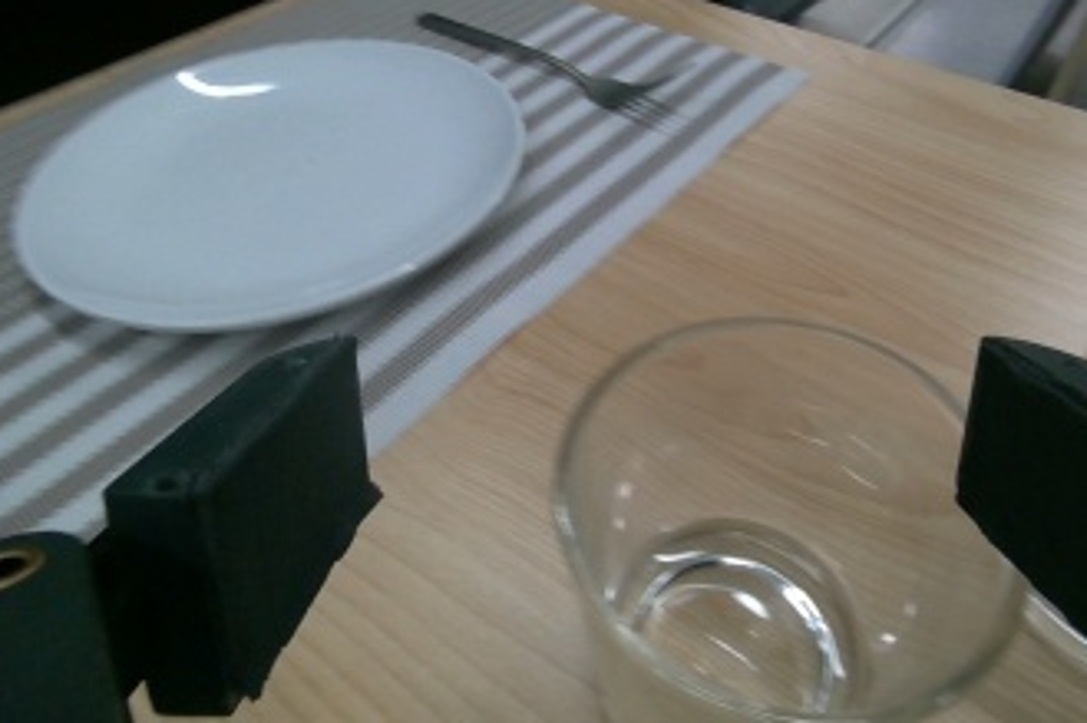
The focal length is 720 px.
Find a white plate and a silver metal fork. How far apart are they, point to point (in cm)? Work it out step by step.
White plate: pixel (295, 170), depth ~ 31.4 cm
Silver metal fork: pixel (622, 97), depth ~ 35.7 cm
Offset in the image plane ~ 15.2 cm
Depth offset = 35.7 - 31.4 = 4.3 cm
Straight-line distance = sqrt(offset in the image plane**2 + depth offset**2) = sqrt(15.2**2 + 4.3**2) = 15.8 cm
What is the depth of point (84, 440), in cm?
22.4
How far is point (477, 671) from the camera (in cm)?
17.6
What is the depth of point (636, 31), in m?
0.408
